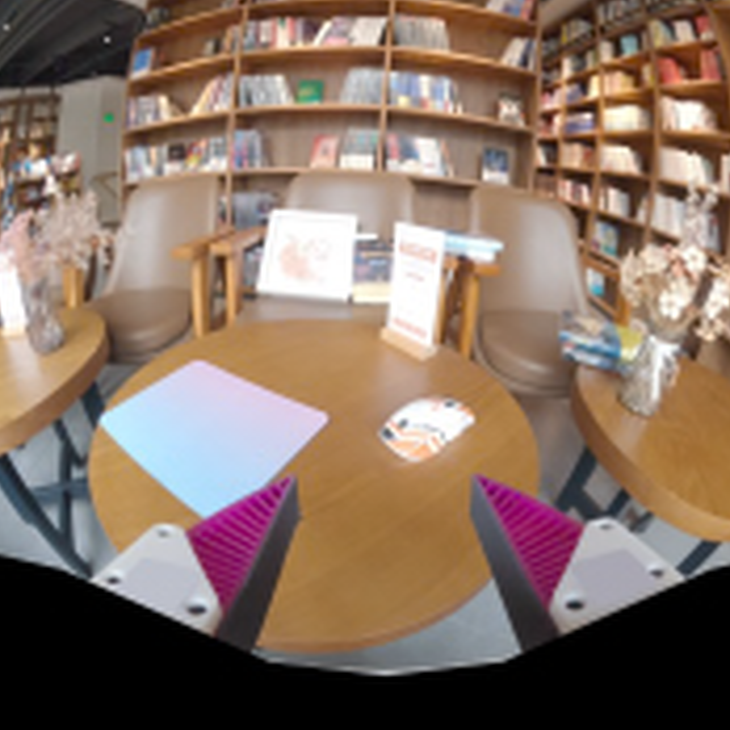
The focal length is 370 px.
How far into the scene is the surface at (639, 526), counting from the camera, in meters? 0.729 m
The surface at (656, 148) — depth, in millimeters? 1479 mm
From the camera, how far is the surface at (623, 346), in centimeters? 60.0 cm
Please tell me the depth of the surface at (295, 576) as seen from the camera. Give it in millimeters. 272 mm
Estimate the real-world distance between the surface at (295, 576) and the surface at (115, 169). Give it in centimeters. 630.6 cm
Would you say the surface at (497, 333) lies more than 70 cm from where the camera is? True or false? true
